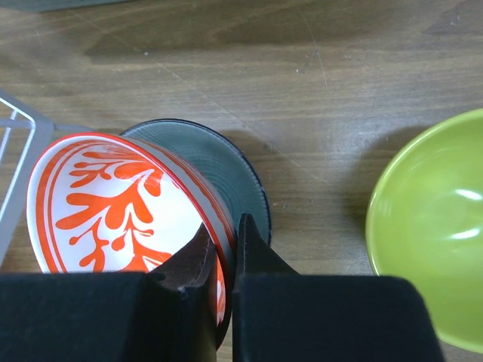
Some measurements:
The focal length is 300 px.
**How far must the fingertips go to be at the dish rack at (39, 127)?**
5.3 in

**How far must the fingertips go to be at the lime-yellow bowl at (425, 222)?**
4.4 in

